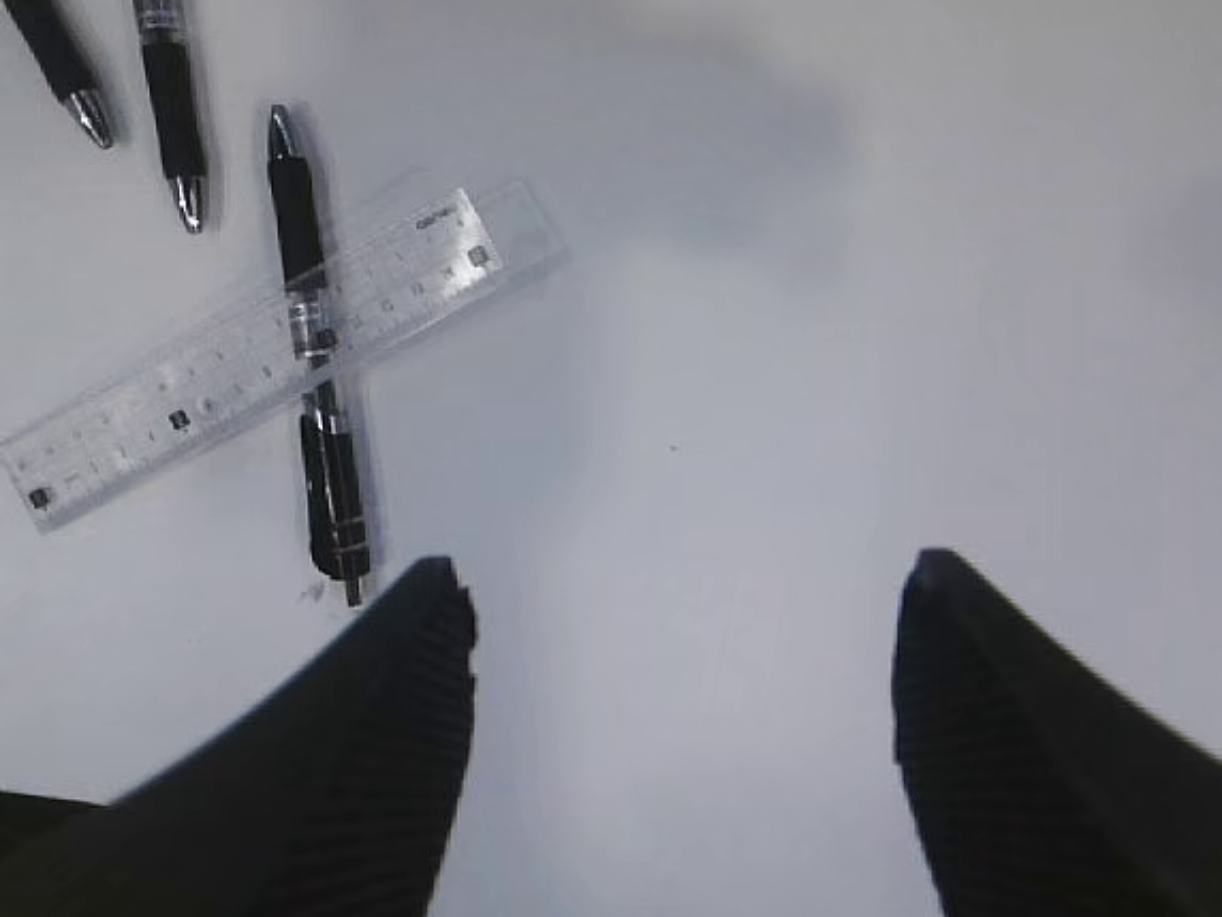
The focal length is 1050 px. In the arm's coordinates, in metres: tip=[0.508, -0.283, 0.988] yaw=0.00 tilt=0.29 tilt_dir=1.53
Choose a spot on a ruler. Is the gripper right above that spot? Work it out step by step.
Ruler: pixel (259, 349)
Going straight down, the gripper lands at: (657, 359)
Error right in the image ≈ -0.115 m
Error up in the image ≈ 0.005 m
Image right, in the arm's axes = (cos(yaw), sin(yaw)) = (cos(0.00), sin(0.00)) = (1.000, 0.000)
Image up, in the arm's axes = (-sin(yaw), cos(yaw)) = (0.000, 1.000)
Move = error right * image right + error up * image up = -0.115 * (1.000, 0.000) + 0.005 * (0.000, 1.000) = (-0.115, 0.005) m
Target = tip + move = (0.508, -0.283) + (-0.115, 0.005) = (0.393, -0.278) m
Length of the move = sqrt((-0.115)^2 + 0.005^2) = 0.115 m
Lined up (within 0.02 m)? 0.115 >= 0.02, so no
